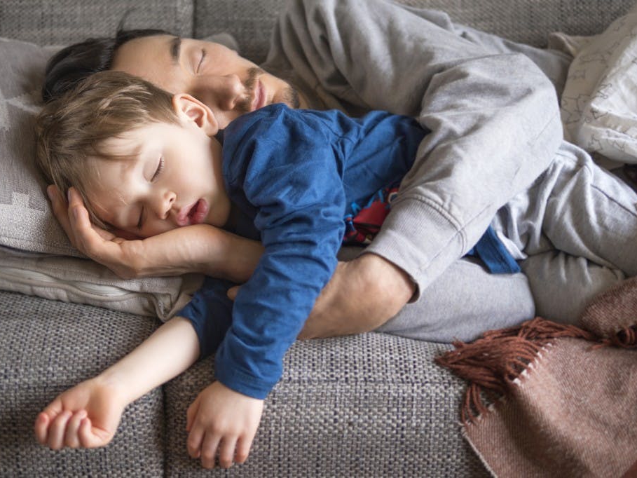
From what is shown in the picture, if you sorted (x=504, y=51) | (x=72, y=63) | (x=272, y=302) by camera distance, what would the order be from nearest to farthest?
(x=272, y=302) < (x=72, y=63) < (x=504, y=51)

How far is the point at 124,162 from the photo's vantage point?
0.99 meters

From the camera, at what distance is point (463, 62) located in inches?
49.5

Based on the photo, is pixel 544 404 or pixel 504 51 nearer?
pixel 544 404

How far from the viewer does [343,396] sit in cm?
97

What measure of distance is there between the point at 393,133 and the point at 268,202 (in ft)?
1.12

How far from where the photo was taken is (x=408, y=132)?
120 centimetres

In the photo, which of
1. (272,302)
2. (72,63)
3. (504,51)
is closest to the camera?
(272,302)

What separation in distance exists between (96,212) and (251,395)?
40 cm

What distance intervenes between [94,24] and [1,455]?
3.58ft

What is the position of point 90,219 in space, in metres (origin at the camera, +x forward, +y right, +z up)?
(1.05, -0.37, 0.03)

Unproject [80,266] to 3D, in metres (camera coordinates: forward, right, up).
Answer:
(1.09, -0.40, -0.05)

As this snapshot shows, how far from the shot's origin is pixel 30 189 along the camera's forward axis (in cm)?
108

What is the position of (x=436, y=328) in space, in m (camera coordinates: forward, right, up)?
(1.08, 0.19, -0.15)

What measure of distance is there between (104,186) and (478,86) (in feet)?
2.21

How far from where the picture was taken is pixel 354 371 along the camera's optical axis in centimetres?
99

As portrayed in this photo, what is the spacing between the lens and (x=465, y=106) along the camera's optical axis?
3.78 feet

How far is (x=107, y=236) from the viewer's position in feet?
3.48

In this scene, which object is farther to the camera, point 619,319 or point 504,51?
point 504,51

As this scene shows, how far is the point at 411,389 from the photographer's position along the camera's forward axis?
98 cm

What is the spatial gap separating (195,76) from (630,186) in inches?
34.7

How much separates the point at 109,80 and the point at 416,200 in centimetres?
56
